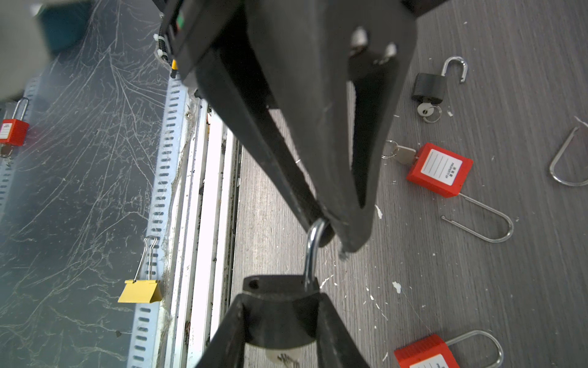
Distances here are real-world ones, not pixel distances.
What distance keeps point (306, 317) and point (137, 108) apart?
0.412 meters

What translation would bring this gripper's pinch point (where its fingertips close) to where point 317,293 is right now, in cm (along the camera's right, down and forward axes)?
(1.6, -0.9, -1.0)

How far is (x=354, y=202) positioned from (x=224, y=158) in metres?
0.262

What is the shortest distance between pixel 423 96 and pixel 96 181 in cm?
49.6

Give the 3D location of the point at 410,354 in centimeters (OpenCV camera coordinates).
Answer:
(12.1, 14.7, 19.1)

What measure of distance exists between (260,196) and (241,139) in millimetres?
202

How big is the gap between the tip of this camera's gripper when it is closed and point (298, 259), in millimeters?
159

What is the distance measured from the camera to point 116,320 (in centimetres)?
28.6

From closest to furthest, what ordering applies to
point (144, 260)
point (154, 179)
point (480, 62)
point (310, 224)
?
point (310, 224) → point (480, 62) → point (144, 260) → point (154, 179)

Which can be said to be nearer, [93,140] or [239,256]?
[239,256]

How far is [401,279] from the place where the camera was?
0.716 ft

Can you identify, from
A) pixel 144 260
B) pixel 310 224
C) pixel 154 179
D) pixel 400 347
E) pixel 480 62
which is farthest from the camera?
pixel 154 179

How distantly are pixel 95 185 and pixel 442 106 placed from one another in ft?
1.701

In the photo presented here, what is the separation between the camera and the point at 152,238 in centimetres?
29.9

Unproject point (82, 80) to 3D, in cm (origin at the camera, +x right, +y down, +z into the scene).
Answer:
(-39.1, -19.3, 40.5)

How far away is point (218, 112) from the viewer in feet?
0.256

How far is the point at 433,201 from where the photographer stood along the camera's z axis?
225 millimetres

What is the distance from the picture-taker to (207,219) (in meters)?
0.288

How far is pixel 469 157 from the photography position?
0.225 meters

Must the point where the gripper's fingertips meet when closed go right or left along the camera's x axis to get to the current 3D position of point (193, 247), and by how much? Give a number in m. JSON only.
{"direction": "left", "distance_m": 0.119}

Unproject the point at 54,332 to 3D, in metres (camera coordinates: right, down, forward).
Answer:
(-0.338, 0.206, 0.306)

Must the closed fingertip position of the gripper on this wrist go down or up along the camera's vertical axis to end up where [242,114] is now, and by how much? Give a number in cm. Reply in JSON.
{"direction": "up", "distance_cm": 7.3}

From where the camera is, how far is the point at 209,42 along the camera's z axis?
2.51 inches

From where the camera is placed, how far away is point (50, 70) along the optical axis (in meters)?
0.436

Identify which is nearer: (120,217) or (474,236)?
(474,236)

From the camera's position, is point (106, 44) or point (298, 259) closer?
point (298, 259)

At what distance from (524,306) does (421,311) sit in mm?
87
